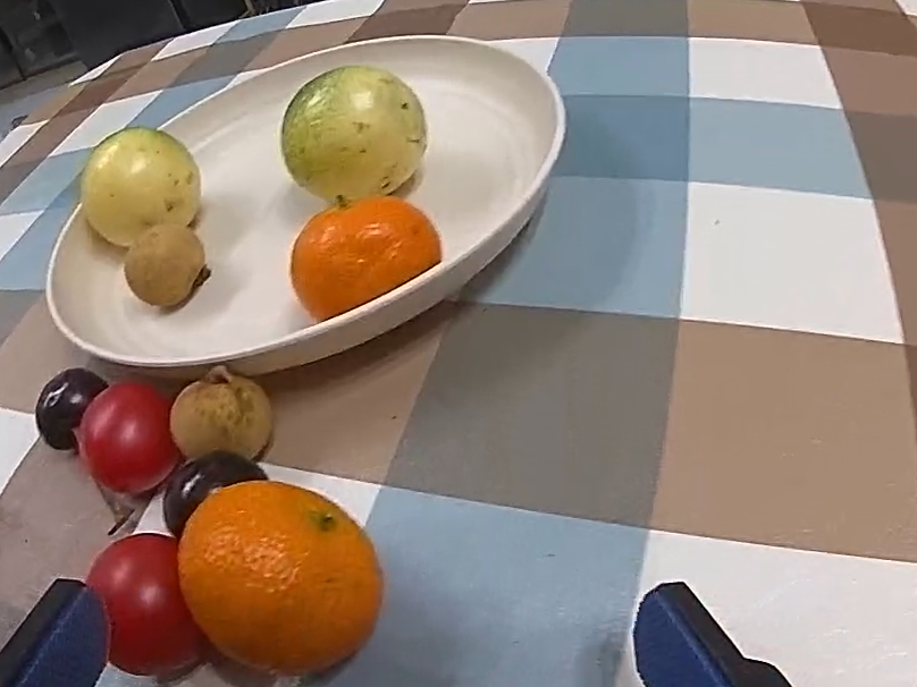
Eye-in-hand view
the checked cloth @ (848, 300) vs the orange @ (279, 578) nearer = The orange.
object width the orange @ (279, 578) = 4.0 centimeters.
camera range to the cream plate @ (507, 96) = 24.5 centimeters.
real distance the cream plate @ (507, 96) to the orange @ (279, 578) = 20.5 centimeters.
